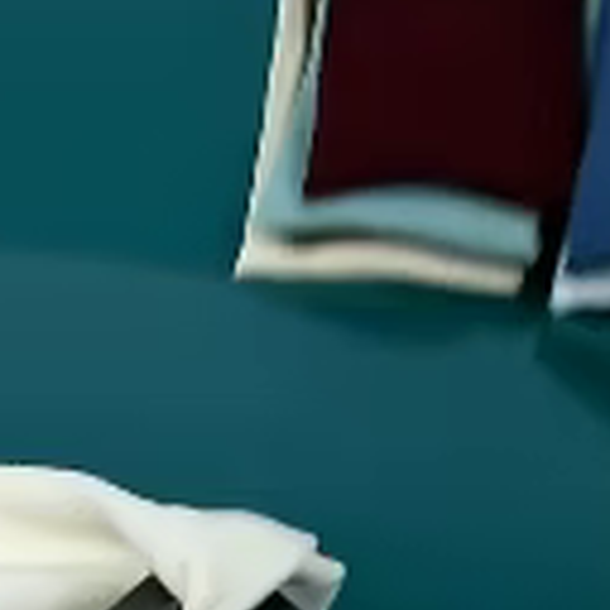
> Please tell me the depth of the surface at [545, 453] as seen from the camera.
About 0.66 m.
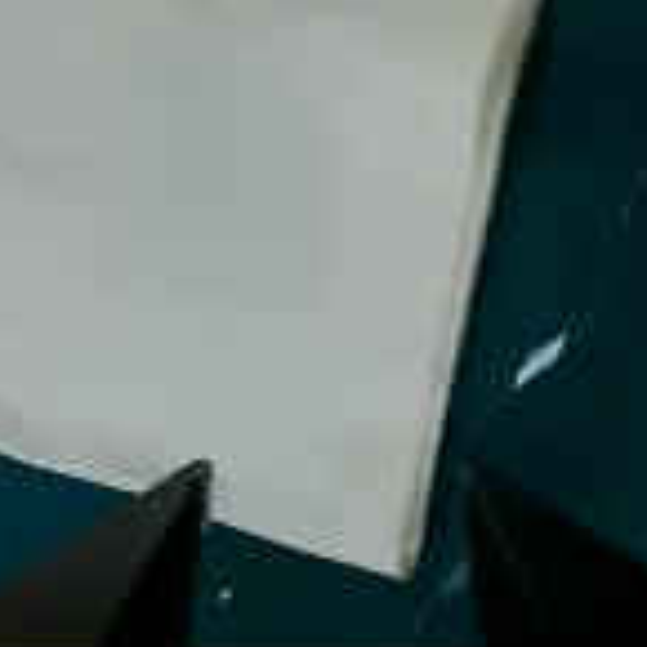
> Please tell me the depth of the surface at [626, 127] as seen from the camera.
About 0.25 m.
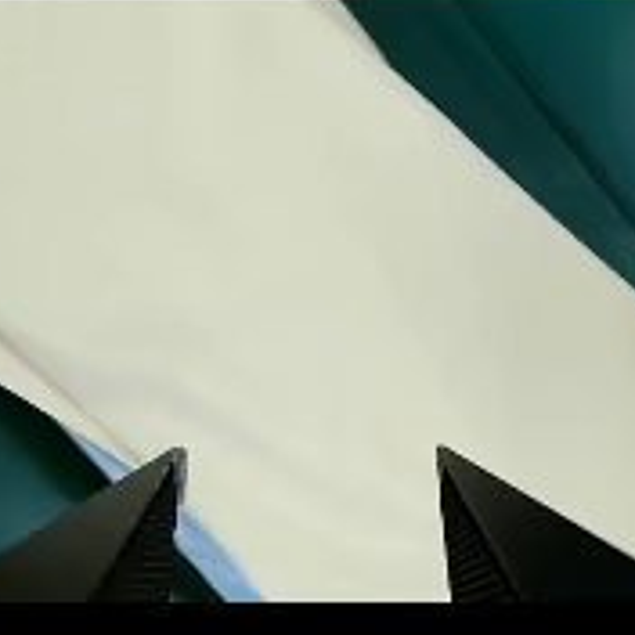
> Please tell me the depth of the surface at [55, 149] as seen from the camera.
About 0.36 m.
